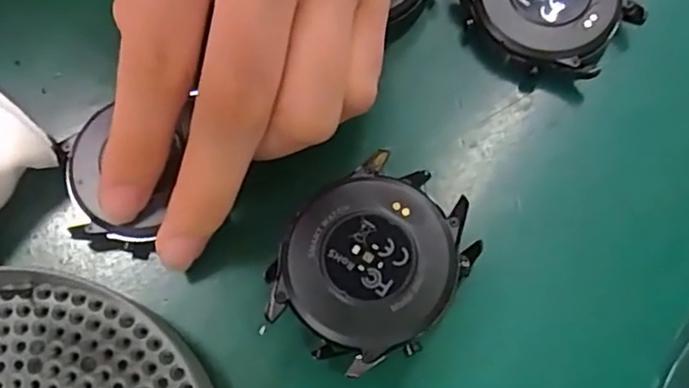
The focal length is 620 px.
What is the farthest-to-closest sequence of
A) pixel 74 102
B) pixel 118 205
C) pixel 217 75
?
pixel 74 102 > pixel 118 205 > pixel 217 75

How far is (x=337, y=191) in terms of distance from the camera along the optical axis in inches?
6.41

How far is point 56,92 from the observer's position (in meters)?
0.199

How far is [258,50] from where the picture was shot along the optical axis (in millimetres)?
143

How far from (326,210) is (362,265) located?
0.056 feet

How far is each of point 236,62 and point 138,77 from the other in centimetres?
2.8

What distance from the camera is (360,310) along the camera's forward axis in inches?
6.00

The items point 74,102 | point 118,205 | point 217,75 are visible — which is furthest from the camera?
point 74,102

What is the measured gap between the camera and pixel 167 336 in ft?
0.541

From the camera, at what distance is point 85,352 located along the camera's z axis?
165 mm

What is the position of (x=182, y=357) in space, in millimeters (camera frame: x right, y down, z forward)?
(-42, 43, 162)

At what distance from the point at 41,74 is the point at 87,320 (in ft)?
0.278

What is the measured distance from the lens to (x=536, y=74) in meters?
0.189

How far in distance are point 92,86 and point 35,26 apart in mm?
32

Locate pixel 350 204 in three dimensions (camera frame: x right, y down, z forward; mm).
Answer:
(2, 3, 161)

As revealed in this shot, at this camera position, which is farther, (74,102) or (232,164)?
(74,102)

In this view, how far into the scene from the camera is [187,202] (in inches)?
6.31

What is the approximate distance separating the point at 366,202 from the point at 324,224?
12 mm

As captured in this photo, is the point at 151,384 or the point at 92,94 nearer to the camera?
the point at 151,384

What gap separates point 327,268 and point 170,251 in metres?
0.044

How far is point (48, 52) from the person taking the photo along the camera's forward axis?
0.671ft

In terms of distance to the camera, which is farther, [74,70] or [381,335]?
[74,70]

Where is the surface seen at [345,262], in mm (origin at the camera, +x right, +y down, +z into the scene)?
(0, 17, 156)
